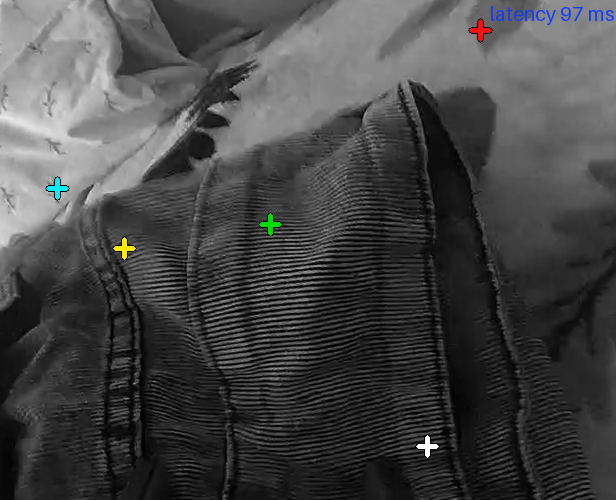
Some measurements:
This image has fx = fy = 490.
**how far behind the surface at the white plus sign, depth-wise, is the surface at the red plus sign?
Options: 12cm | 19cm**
12cm

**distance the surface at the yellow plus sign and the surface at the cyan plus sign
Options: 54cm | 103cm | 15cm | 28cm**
28cm

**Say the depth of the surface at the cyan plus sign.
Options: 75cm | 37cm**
37cm

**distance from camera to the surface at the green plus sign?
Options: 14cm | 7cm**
14cm

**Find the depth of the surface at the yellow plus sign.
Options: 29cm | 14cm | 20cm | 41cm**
14cm

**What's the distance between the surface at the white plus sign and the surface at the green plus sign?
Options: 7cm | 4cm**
7cm

